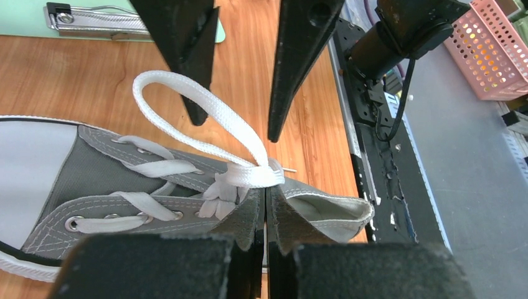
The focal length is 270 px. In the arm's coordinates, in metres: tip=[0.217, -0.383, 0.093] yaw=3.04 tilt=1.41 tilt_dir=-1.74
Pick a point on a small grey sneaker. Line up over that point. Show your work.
Small grey sneaker: pixel (92, 180)
Spot straight below the gripper: (223, 220)
Gap right in the picture ≈ -0.087 m
Gap up in the picture ≈ -0.001 m
Picture right, in the arm's axes = (cos(yaw), sin(yaw)) = (cos(3.04), sin(3.04)) = (-0.995, 0.101)
Picture up, in the arm's axes = (-sin(yaw), cos(yaw)) = (-0.101, -0.995)
Move = gap right · picture right + gap up · picture up = -0.087 · (-0.995, 0.101) + (-0.001) · (-0.101, -0.995) = (0.087, -0.008) m
Goal = tip + move = (0.217, -0.383) + (0.087, -0.008) = (0.304, -0.391) m
Distance to move = √(0.087² + (-0.008)²) = 0.087 m
Lined up before the move (within 0.02 m)? 0.087 ≥ 0.02, so no
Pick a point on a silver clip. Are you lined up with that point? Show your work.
Silver clip: pixel (90, 23)
Spot straight below the gripper: (223, 220)
Gap right in the picture ≈ -0.136 m
Gap up in the picture ≈ 0.149 m
Picture right, in the arm's axes = (cos(yaw), sin(yaw)) = (cos(3.04), sin(3.04)) = (-0.995, 0.101)
Picture up, in the arm's axes = (-sin(yaw), cos(yaw)) = (-0.101, -0.995)
Move = gap right · picture right + gap up · picture up = -0.136 · (-0.995, 0.101) + 0.149 · (-0.101, -0.995) = (0.120, -0.162) m
Goal = tip + move = (0.217, -0.383) + (0.120, -0.162) = (0.337, -0.545) m
Distance to move = √(0.120² + (-0.162)²) = 0.202 m
Lined up (within 0.02 m)? 0.202 ≥ 0.02, so no
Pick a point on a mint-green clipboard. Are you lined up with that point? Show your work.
Mint-green clipboard: pixel (22, 21)
Spot straight below the gripper: (223, 220)
Gap right in the picture ≈ -0.176 m
Gap up in the picture ≈ 0.131 m
Picture right, in the arm's axes = (cos(yaw), sin(yaw)) = (cos(3.04), sin(3.04)) = (-0.995, 0.101)
Picture up, in the arm's axes = (-sin(yaw), cos(yaw)) = (-0.101, -0.995)
Move = gap right · picture right + gap up · picture up = -0.176 · (-0.995, 0.101) + 0.131 · (-0.101, -0.995) = (0.162, -0.148) m
Goal = tip + move = (0.217, -0.383) + (0.162, -0.148) = (0.379, -0.531) m
Distance to move = √(0.162² + (-0.148)²) = 0.219 m
Lined up (within 0.02 m)? 0.219 ≥ 0.02, so no
